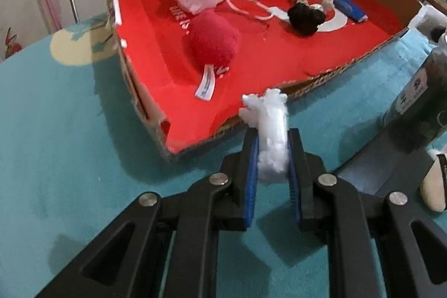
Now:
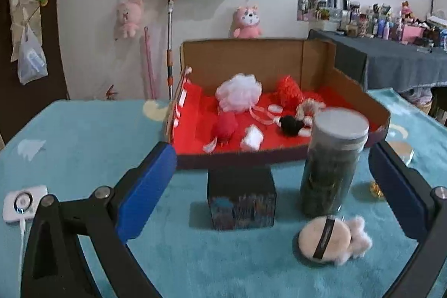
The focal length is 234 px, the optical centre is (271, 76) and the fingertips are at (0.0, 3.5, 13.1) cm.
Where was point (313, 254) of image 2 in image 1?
[445, 205]
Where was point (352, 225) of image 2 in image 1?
out of view
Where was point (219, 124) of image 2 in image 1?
[205, 37]
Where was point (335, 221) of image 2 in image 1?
[446, 157]
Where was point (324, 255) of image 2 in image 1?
out of view
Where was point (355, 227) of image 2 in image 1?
out of view
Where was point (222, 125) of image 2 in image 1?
[212, 36]
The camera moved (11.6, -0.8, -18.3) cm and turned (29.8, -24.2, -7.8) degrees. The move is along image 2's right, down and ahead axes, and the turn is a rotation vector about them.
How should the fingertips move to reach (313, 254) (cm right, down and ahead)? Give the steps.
Same point in image 1: (445, 205)
Lens distortion: too large to triangulate
Depth by eye ~ 17.7 cm
Right of the camera ~ 4.1 cm
Down from the camera ~ 17.5 cm
From the fingertips = (right, down, depth) - fingertips = (4.1, 17.5, 17.7) - (0.0, 3.5, 13.1) = (4.1, 14.0, 4.6) cm
Between the fingers? no
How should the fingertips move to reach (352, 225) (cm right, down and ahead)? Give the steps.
Same point in image 1: out of view, so can't triangulate
Depth by eye ~ 20.7 cm
Right of the camera ~ 8.8 cm
Down from the camera ~ 16.4 cm
From the fingertips = (right, down, depth) - fingertips = (8.8, 16.4, 20.7) - (0.0, 3.5, 13.1) = (8.8, 12.9, 7.6) cm
Between the fingers? no
